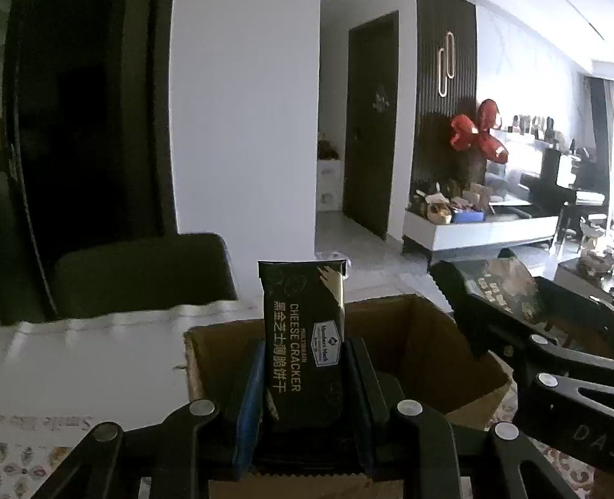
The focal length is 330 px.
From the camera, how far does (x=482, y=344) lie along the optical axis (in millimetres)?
123

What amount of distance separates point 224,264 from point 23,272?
4.151 feet

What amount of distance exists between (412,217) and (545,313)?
2.382 m

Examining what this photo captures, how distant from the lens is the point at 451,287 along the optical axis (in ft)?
0.468

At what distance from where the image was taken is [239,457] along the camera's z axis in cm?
6.4

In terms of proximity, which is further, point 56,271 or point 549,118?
point 549,118

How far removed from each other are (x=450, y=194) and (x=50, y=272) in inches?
107.67

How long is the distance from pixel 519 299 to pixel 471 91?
2852 millimetres

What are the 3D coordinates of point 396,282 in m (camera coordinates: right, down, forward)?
(0.187, 0.068, 0.663)

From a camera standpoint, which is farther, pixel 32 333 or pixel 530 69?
pixel 530 69

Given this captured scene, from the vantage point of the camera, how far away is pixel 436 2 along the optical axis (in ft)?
6.214

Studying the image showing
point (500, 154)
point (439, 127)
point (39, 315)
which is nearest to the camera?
point (39, 315)

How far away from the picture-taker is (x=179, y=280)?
1.904ft

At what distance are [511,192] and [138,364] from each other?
11.124 feet

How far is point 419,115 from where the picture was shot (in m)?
2.252

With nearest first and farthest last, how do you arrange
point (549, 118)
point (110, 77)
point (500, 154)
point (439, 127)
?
1. point (110, 77)
2. point (500, 154)
3. point (439, 127)
4. point (549, 118)

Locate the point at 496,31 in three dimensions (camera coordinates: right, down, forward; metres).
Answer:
(1.761, -2.063, 2.151)

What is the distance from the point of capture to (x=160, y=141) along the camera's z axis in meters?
1.084

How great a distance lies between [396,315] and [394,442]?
26.3 cm

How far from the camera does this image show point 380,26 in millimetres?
2415

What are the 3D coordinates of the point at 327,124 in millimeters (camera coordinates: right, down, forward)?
(250, -1492, 3694)

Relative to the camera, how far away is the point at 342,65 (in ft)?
10.378

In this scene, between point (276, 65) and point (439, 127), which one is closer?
point (276, 65)
